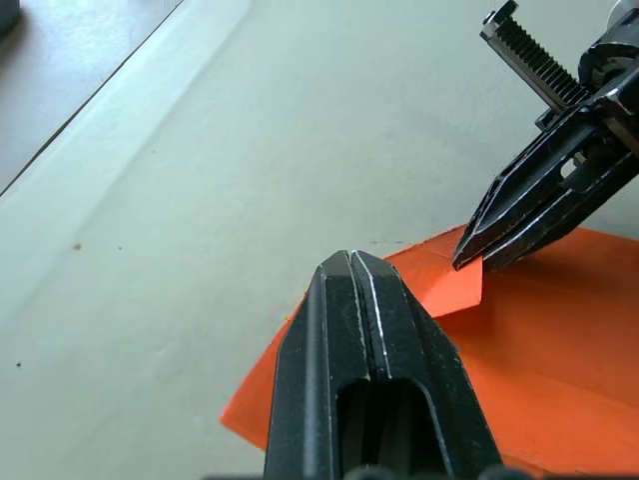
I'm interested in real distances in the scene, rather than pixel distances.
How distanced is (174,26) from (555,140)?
0.279 meters

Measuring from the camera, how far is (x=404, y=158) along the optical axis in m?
0.211

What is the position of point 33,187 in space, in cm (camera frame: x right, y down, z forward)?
(-15.7, -2.8, 21.4)

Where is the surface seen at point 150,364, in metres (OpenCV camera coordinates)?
(-0.067, 0.050, 0.156)

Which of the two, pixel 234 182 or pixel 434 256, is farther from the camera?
pixel 234 182

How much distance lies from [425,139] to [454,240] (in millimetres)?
69

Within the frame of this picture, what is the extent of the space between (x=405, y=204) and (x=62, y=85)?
24.3 centimetres

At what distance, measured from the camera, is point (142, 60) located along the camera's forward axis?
0.898 feet

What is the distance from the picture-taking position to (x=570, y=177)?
142 millimetres

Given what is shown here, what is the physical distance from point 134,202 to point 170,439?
4.71 inches

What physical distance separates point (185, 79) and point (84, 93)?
67 millimetres

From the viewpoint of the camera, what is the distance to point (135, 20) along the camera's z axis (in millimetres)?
303

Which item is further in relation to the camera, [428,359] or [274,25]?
[274,25]

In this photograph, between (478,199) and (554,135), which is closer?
(554,135)

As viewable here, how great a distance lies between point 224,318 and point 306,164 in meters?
0.093

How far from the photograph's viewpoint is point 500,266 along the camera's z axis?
0.153 meters

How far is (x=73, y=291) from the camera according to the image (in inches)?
6.97

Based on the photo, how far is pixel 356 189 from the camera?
0.201 meters

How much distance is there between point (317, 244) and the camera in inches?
7.25

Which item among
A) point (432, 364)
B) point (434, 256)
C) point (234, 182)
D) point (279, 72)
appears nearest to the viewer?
point (432, 364)

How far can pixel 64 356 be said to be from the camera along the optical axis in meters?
0.160

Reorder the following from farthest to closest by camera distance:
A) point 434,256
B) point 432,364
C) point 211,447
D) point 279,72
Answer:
point 279,72, point 434,256, point 211,447, point 432,364

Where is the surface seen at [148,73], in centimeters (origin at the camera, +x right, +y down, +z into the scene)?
(-11.6, -11.2, 26.6)
